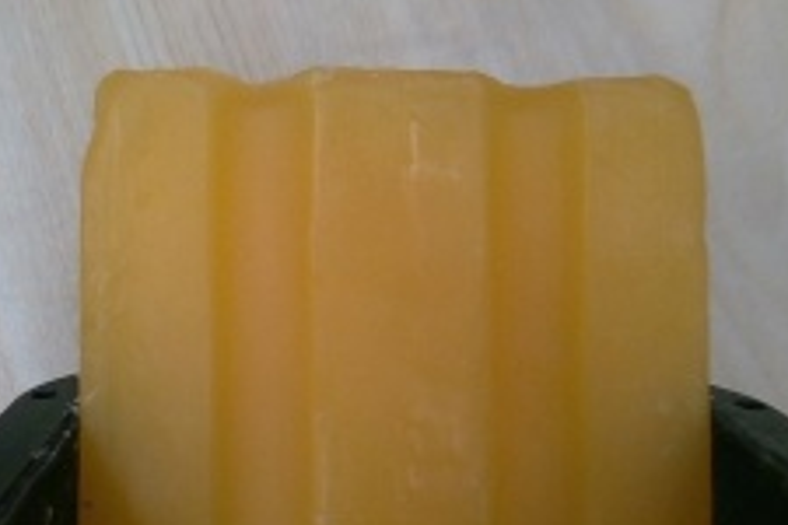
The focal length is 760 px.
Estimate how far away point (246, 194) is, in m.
0.078
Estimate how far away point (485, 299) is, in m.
0.077
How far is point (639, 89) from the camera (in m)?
0.080
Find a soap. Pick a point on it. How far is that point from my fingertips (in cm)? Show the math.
Where the fingertips would meet: pixel (366, 418), depth ≈ 11.2 cm
Soap: pixel (401, 428), depth ≈ 7.6 cm
Ahead = object depth − fingertip depth = 7.6 − 11.2 = -3.6 cm
Right of the fingertips ≈ 0.1 cm
Down from the fingertips ≈ -0.2 cm
Total distance = √(ahead² + right² + down²) = √((-3.6)² + 0.1² + (-0.2)²) = 3.6 cm
